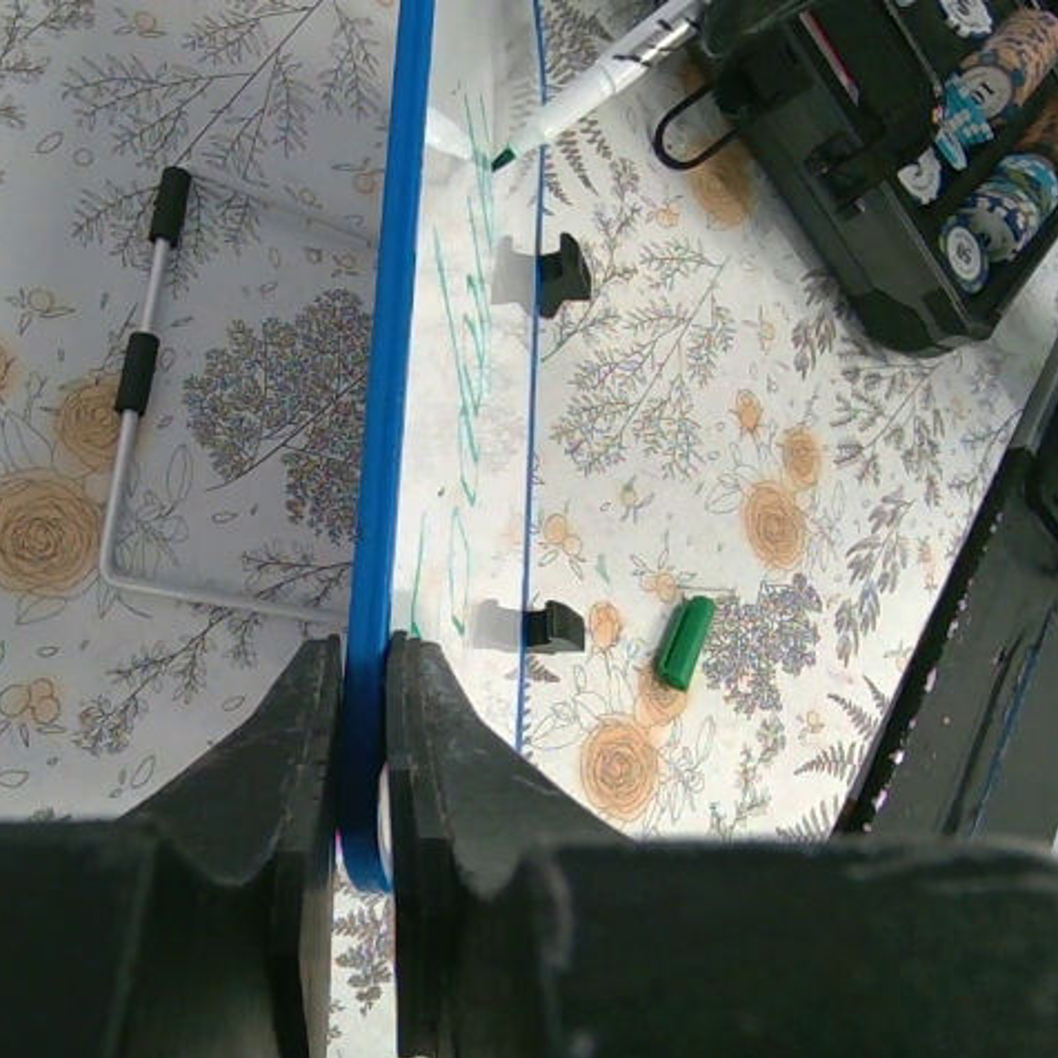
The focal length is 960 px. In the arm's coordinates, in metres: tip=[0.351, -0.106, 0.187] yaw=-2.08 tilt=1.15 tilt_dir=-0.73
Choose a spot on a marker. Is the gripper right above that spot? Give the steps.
Marker: pixel (643, 45)
Going straight down, the gripper lands at: (142, 715)
Offset right in the picture ≈ 0.081 m
Offset up in the picture ≈ 0.158 m
Picture right, in the arm's axes = (cos(yaw), sin(yaw)) = (cos(-2.08), sin(-2.08)) = (-0.487, -0.873)
Picture up, in the arm's axes = (-sin(yaw), cos(yaw)) = (0.873, -0.487)
Move = offset right · picture right + offset up · picture up = 0.081 · (-0.487, -0.873) + 0.158 · (0.873, -0.487) = (0.098, -0.148) m
Target = tip + move = (0.351, -0.106) + (0.098, -0.148) = (0.449, -0.254) m
Length of the move = √(0.098² + (-0.148)²) = 0.178 m
Lined up (within 0.02 m)? 0.178 ≥ 0.02, so no
